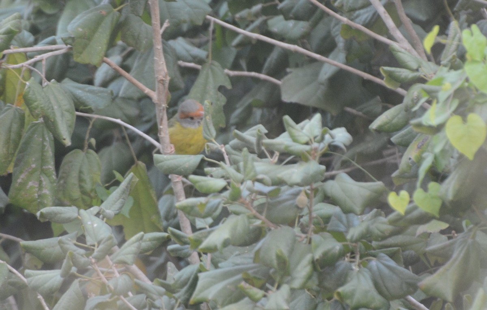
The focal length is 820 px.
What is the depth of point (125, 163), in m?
1.254
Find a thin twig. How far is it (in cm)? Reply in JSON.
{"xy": [306, 53], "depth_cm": 97.9}
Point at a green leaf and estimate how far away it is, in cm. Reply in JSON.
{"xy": [34, 170], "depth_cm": 93.6}
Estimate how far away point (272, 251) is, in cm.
64.6
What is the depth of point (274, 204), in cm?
67.2
